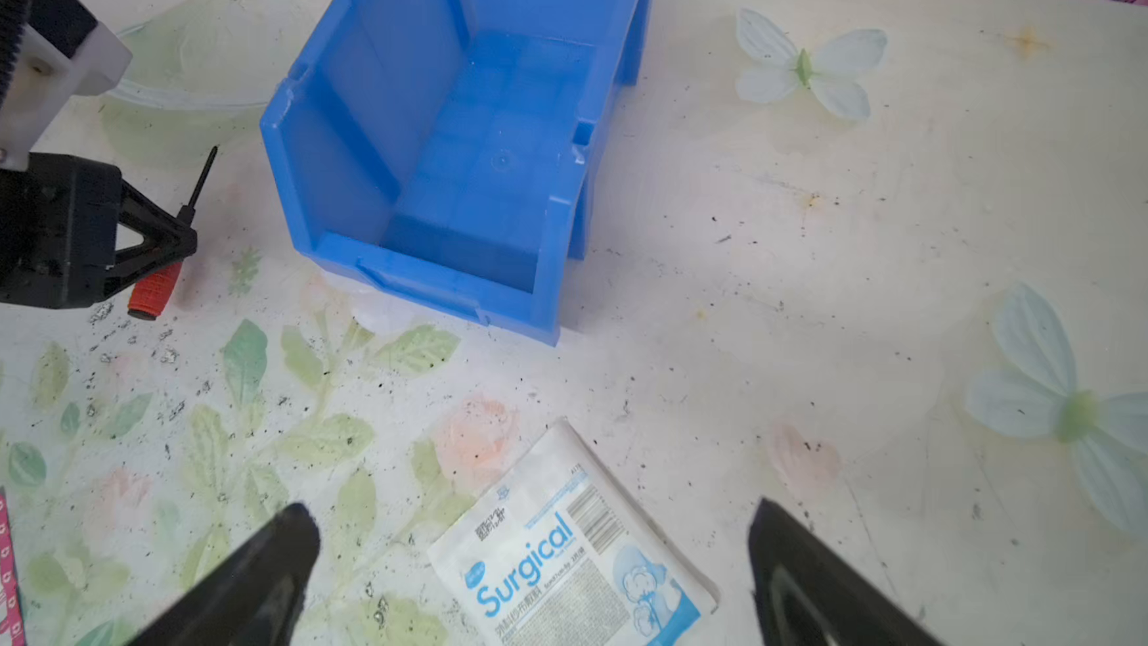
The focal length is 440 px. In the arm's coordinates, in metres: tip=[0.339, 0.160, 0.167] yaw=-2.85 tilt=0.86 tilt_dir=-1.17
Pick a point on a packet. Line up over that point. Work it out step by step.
Packet: at (567, 561)
Spot straight below the gripper: (563, 486)
Error right in the picture: about 0.001 m
Error up in the picture: about -0.033 m
Picture right, in the arm's axes = (cos(yaw), sin(yaw)) = (cos(-2.85), sin(-2.85)) = (-0.958, -0.287)
Picture up, in the arm's axes = (-sin(yaw), cos(yaw)) = (0.287, -0.958)
Move = error right * picture right + error up * picture up = 0.001 * (-0.958, -0.287) + (-0.033) * (0.287, -0.958) = (-0.010, 0.031) m
Goal = tip + move = (0.339, 0.160) + (-0.010, 0.031) = (0.329, 0.191) m
Length of the move = sqrt((-0.010)^2 + 0.031^2) = 0.033 m
Lined up to begin with (within 0.02 m)? 0.033 >= 0.02, so no
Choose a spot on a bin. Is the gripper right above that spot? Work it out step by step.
Bin: at (355, 62)
Spot straight below the gripper: (563, 486)
Error right in the picture: about -0.103 m
Error up in the picture: about 0.203 m
Picture right, in the arm's axes = (cos(yaw), sin(yaw)) = (cos(-2.85), sin(-2.85)) = (-0.958, -0.287)
Picture up, in the arm's axes = (-sin(yaw), cos(yaw)) = (0.287, -0.958)
Move = error right * picture right + error up * picture up = -0.103 * (-0.958, -0.287) + 0.203 * (0.287, -0.958) = (0.157, -0.165) m
Goal = tip + move = (0.339, 0.160) + (0.157, -0.165) = (0.496, -0.005) m
Length of the move = sqrt(0.157^2 + (-0.165)^2) = 0.228 m
Lined up (within 0.02 m)? 0.228 >= 0.02, so no
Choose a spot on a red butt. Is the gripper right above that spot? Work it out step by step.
Red butt: at (146, 295)
Spot straight below the gripper: (563, 486)
Error right in the picture: about -0.256 m
Error up in the picture: about 0.104 m
Picture right, in the arm's axes = (cos(yaw), sin(yaw)) = (cos(-2.85), sin(-2.85)) = (-0.958, -0.287)
Picture up, in the arm's axes = (-sin(yaw), cos(yaw)) = (0.287, -0.958)
Move = error right * picture right + error up * picture up = -0.256 * (-0.958, -0.287) + 0.104 * (0.287, -0.958) = (0.275, -0.026) m
Goal = tip + move = (0.339, 0.160) + (0.275, -0.026) = (0.614, 0.134) m
Length of the move = sqrt(0.275^2 + (-0.026)^2) = 0.276 m
Lined up (within 0.02 m)? 0.276 >= 0.02, so no
